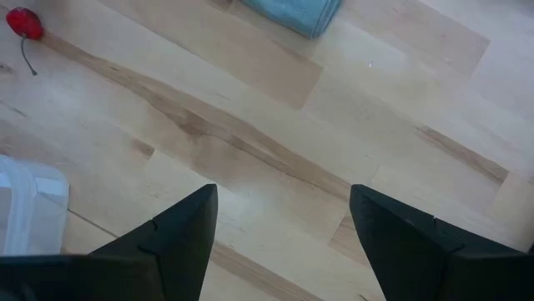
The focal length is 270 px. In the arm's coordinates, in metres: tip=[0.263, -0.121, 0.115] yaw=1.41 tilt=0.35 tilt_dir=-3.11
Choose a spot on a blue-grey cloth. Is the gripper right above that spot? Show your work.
Blue-grey cloth: pixel (304, 15)
Where the gripper would land: (288, 169)
Error right in the image ~ 0.013 m
Error up in the image ~ 0.123 m
Image right, in the arm's axes = (cos(yaw), sin(yaw)) = (cos(1.41), sin(1.41)) = (0.160, 0.987)
Image up, in the arm's axes = (-sin(yaw), cos(yaw)) = (-0.987, 0.160)
Move = error right * image right + error up * image up = 0.013 * (0.160, 0.987) + 0.123 * (-0.987, 0.160) = (-0.119, 0.033) m
New position = tip + move = (0.263, -0.121) + (-0.119, 0.033) = (0.144, -0.088) m
Length of the move = sqrt((-0.119)**2 + 0.033**2) = 0.123 m
Lined up (within 0.02 m)? 0.123 >= 0.02, so no
